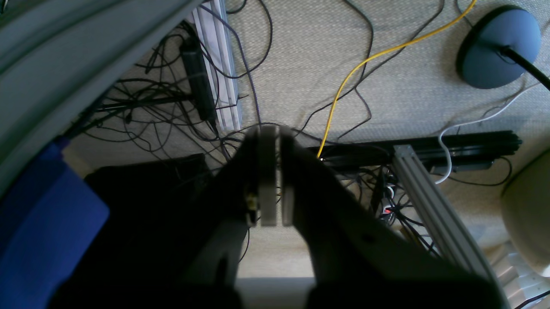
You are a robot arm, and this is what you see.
Find a rough beige carpet floor and give the pixel. (310, 47)
